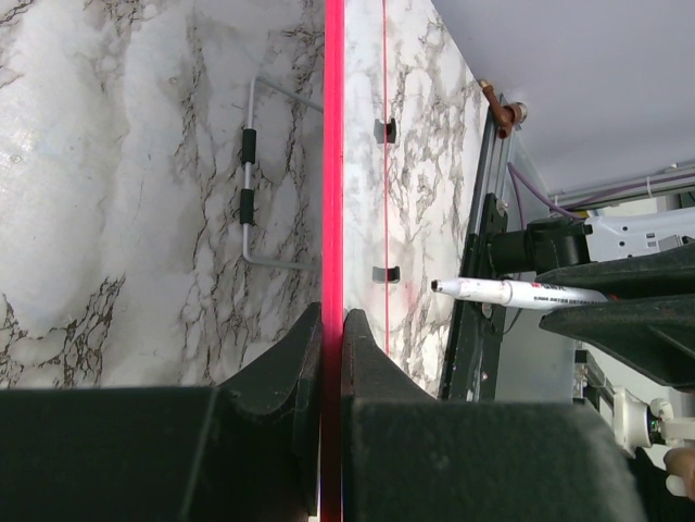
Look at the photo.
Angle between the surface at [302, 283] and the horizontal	0°
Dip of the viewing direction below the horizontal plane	41°
